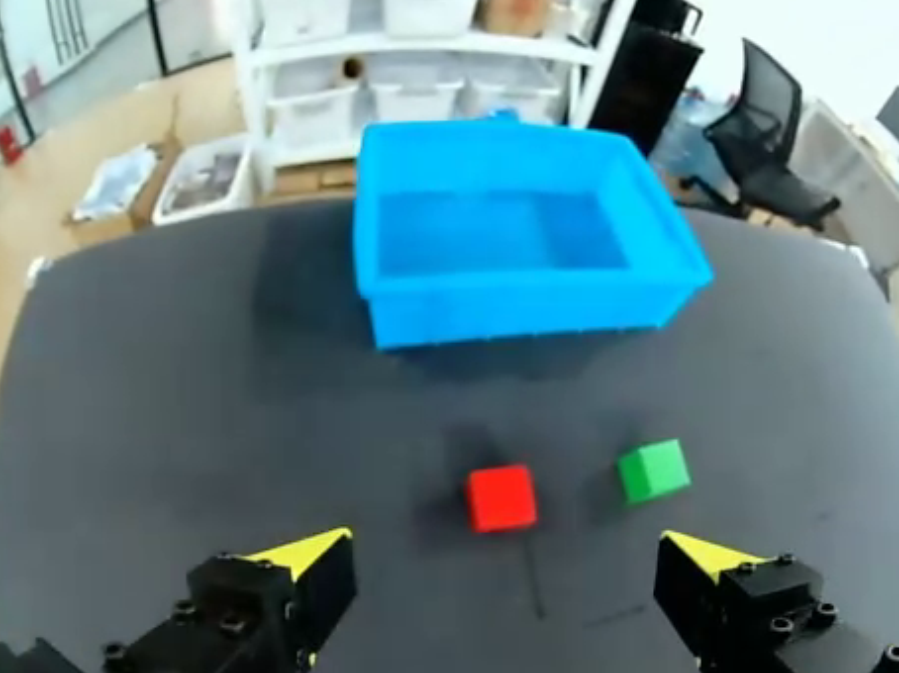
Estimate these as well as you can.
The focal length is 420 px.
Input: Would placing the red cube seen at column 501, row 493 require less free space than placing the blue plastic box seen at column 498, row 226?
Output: yes
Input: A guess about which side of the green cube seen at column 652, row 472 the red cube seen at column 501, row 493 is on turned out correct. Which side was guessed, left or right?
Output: left
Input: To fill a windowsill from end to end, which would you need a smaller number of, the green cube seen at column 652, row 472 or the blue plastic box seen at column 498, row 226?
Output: the blue plastic box
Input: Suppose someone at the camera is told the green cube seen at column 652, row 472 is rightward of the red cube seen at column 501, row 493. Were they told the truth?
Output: yes
